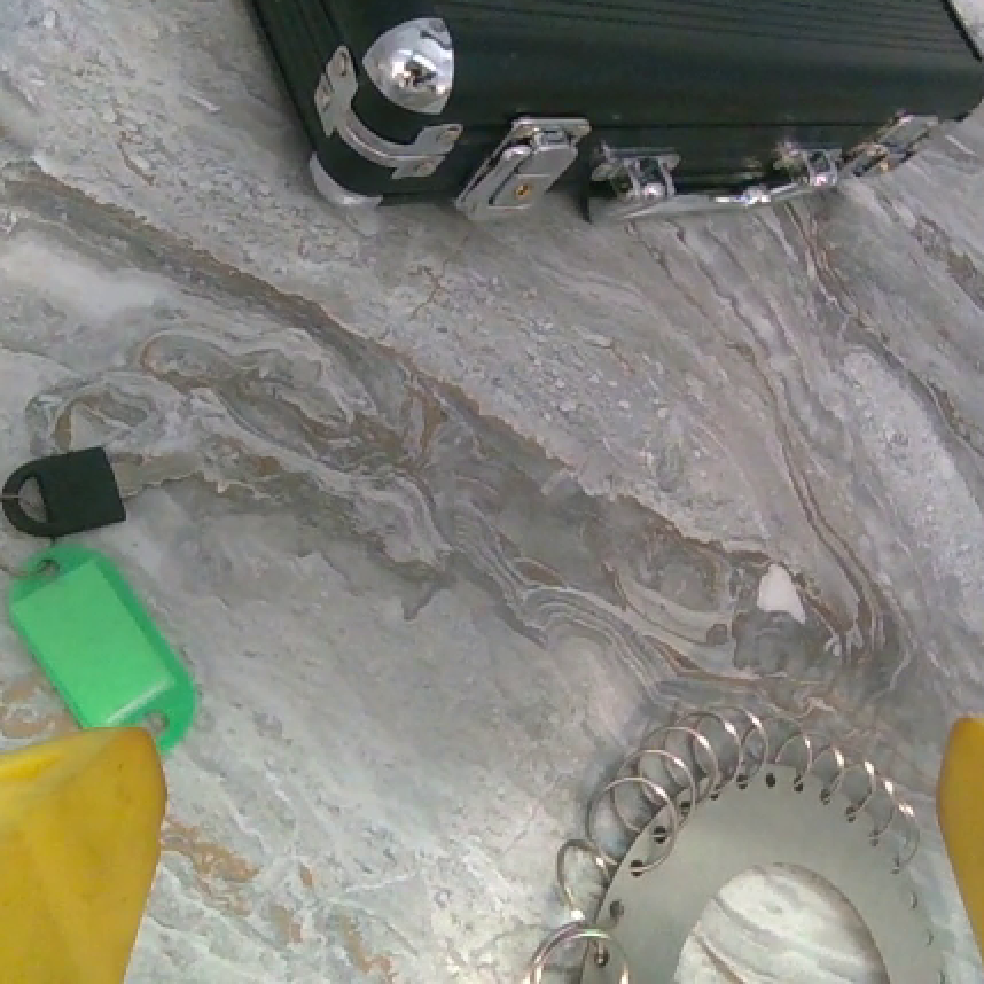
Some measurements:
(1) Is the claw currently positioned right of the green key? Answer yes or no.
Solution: yes
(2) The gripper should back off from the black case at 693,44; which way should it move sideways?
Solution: left
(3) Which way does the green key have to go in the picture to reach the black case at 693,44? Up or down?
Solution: up
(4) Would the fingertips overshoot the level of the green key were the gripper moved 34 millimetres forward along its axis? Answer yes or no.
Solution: no
